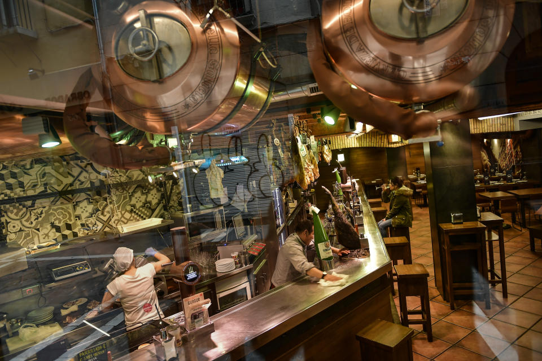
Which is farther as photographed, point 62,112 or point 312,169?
point 312,169

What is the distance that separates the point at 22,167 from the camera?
2.52 meters

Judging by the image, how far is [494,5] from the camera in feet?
3.60

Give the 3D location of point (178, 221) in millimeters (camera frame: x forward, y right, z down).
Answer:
(4871, -1464, 649)

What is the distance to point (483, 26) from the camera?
3.70 feet

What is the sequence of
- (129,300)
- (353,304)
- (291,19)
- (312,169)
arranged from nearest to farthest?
1. (291,19)
2. (353,304)
3. (129,300)
4. (312,169)

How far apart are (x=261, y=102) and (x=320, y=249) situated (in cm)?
118

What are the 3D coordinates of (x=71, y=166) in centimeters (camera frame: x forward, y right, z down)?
(220, -143, -10)

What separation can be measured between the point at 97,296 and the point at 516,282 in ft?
15.5

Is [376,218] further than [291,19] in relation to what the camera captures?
Yes

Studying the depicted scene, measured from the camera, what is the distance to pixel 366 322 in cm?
228

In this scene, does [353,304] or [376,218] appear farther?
[376,218]

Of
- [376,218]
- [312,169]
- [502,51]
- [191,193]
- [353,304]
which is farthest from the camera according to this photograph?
[376,218]

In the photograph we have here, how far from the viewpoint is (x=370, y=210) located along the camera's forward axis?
16.2 feet

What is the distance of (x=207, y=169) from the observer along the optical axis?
2.52m

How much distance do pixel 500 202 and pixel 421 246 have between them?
2645 millimetres

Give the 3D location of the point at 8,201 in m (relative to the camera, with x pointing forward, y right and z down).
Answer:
(2.82, -2.41, 0.19)

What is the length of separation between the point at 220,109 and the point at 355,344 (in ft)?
6.13

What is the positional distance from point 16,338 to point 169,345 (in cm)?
160

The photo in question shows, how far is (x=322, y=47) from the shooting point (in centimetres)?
131

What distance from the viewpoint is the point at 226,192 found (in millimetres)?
3248

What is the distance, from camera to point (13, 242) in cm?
316

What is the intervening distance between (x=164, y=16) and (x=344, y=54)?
32.4 inches
